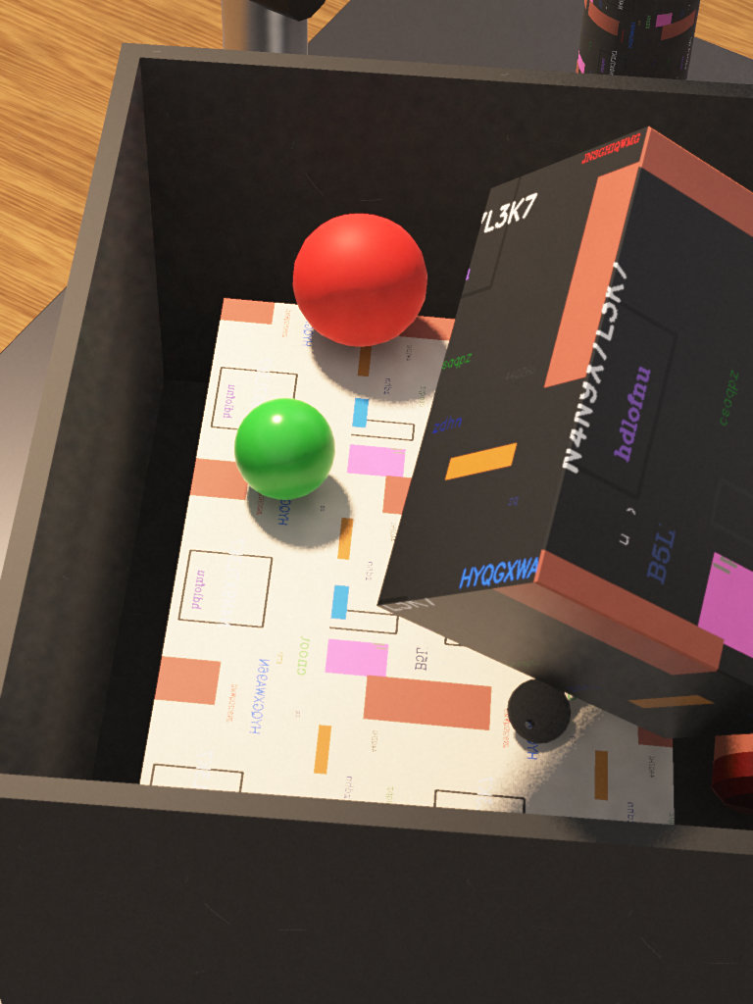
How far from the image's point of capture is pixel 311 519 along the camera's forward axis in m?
0.93

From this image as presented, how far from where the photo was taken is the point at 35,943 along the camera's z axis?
834 mm

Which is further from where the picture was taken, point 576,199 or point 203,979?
point 203,979

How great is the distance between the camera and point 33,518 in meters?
0.83

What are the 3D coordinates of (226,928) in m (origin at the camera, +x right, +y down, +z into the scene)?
(-0.055, 0.158, 0.814)

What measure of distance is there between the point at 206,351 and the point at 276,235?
0.10 m

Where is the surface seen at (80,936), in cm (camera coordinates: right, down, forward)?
(-11.1, 16.3, 82.7)

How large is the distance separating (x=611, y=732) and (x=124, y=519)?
0.30 metres

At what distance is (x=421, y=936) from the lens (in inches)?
31.80

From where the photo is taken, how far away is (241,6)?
1142 mm

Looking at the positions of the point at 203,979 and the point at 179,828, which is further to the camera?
the point at 203,979

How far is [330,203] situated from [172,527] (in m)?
0.18

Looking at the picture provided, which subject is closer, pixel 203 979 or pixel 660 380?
pixel 660 380

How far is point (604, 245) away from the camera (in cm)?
76.7

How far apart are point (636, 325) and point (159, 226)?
0.38 m

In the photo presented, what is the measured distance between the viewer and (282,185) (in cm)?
105.4

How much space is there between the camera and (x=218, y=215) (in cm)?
107.2

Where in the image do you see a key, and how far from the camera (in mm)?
(538, 711), 860 mm
